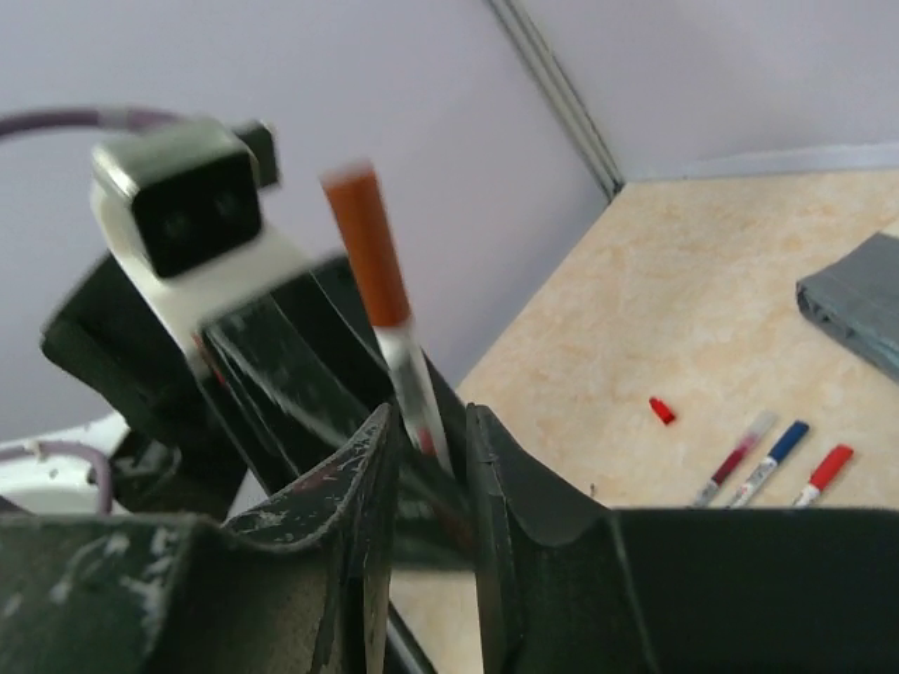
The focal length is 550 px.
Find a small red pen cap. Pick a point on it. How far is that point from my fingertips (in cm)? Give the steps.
Where the fingertips would meet: pixel (435, 416), depth ≈ 14.9 cm
Small red pen cap: pixel (837, 457), depth ≈ 42.1 cm
Forward = object depth - fingertip depth = 42.1 - 14.9 = 27.2 cm
Right of the fingertips ≈ 30.5 cm
Down from the fingertips ≈ 6.9 cm
Distance = sqrt(forward^2 + right^2 + down^2) = sqrt(27.2^2 + 30.5^2 + 6.9^2) = 41.4 cm
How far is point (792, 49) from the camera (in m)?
0.596
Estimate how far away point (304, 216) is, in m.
0.739
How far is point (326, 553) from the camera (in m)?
0.066
